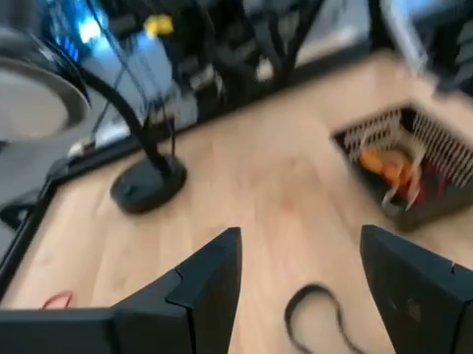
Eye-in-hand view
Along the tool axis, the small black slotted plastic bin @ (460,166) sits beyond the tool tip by 220 mm.
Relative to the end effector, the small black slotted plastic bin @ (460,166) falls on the right.
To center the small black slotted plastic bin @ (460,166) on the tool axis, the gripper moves 188 mm right and 44 mm down.
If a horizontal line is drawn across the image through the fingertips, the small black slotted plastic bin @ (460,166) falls above it.
